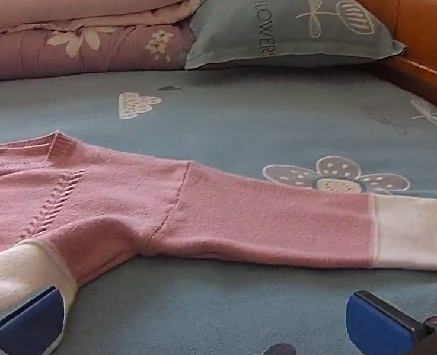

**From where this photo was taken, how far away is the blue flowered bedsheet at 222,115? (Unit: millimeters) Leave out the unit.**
641

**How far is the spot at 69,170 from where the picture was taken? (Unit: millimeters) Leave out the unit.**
443

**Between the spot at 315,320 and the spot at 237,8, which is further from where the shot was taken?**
spot at 237,8

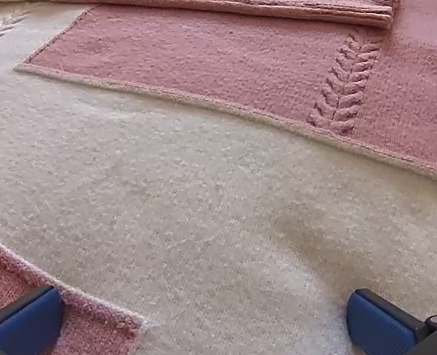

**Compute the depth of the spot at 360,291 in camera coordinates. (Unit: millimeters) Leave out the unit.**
134

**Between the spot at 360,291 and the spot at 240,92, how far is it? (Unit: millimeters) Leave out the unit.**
110

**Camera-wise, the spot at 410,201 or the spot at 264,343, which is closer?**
spot at 264,343

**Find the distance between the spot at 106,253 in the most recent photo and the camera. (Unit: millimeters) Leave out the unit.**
153

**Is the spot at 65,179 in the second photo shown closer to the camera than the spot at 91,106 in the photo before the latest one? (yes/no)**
yes

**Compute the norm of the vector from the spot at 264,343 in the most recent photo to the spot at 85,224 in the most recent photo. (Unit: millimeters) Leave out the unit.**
79

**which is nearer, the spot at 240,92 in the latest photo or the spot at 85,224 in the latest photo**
spot at 85,224 in the latest photo

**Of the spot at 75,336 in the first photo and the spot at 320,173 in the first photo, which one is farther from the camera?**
spot at 320,173 in the first photo

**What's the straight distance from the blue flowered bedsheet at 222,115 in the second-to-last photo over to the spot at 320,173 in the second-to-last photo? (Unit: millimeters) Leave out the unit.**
209

